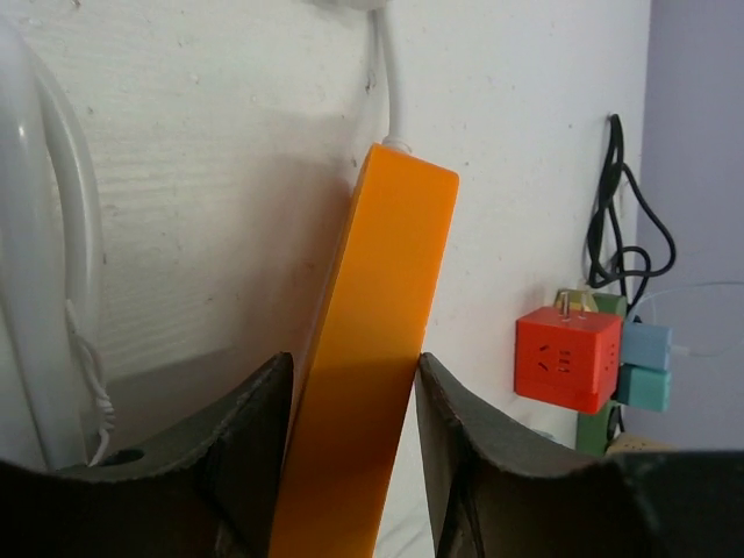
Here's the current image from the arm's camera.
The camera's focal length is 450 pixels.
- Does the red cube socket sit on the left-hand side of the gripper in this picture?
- No.
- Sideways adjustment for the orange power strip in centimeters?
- Right: 0.5 centimetres.
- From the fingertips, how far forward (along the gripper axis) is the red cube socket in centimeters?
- 9.1 centimetres.
